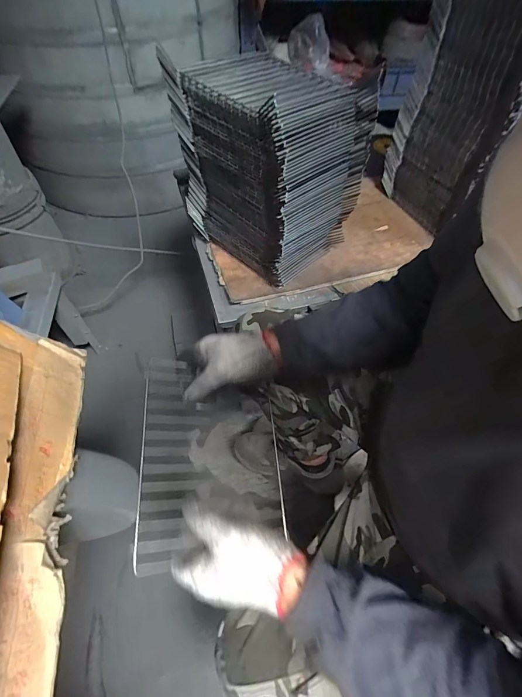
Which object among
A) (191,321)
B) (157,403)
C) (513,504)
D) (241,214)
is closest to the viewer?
(513,504)

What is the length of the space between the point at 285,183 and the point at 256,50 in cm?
207.4

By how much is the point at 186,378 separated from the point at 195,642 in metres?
0.67

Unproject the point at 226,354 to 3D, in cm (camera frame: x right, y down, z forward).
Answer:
(-4.5, 0.8, 44.1)

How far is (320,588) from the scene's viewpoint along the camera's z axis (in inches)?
12.43

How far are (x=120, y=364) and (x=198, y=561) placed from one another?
0.96 meters

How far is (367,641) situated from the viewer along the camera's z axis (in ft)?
0.94

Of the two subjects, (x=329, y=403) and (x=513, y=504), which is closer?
(x=513, y=504)

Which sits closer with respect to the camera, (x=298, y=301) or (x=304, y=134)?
(x=304, y=134)

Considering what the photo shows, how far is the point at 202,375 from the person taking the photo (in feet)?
1.47

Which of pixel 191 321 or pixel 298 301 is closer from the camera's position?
pixel 298 301

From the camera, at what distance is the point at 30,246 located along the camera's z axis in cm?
115.7

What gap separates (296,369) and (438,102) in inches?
29.37

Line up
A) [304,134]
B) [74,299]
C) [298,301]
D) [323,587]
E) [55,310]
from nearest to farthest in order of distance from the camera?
[323,587] → [304,134] → [298,301] → [55,310] → [74,299]

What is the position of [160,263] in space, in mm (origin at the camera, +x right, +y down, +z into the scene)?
(-446, -374, 1468)

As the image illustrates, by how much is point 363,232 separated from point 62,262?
3.678 ft

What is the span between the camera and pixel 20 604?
0.21 meters

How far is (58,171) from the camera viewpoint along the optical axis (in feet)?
4.58

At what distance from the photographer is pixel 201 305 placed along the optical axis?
4.075 ft

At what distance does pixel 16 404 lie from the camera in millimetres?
261

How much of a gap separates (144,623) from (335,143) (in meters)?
1.06

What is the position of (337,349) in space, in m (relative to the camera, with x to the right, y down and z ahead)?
(0.110, 0.002, 0.475)

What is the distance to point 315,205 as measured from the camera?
63.6cm
